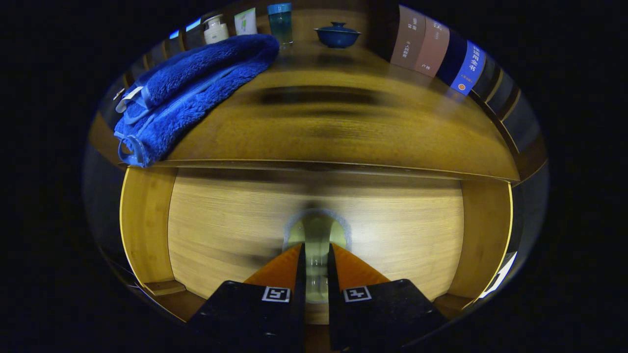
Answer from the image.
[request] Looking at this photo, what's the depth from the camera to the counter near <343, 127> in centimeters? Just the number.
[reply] 8.4
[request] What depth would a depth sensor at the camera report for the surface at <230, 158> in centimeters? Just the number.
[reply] 7.8
